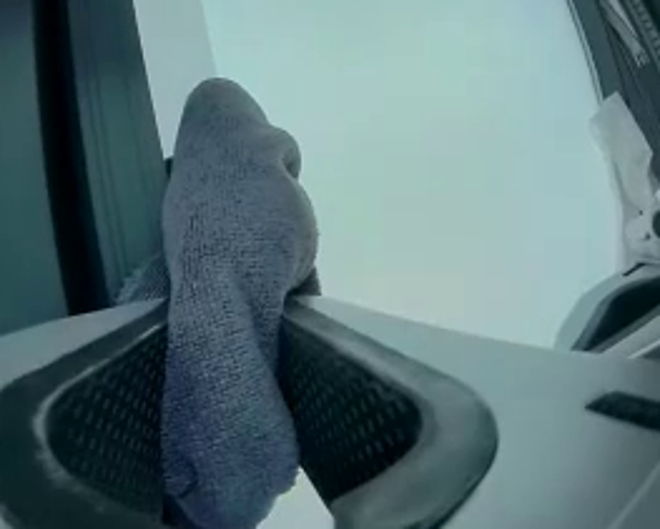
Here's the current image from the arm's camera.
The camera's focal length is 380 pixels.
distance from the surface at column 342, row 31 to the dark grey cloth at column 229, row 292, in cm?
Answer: 31.0 cm
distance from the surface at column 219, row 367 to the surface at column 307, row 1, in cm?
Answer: 32.0 cm
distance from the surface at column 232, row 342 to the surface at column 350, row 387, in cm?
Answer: 2.9 cm
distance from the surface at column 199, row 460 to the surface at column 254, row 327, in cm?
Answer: 4.0 cm
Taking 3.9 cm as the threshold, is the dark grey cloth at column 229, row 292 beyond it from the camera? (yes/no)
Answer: Yes
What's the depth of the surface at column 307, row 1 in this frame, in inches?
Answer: 11.2 in
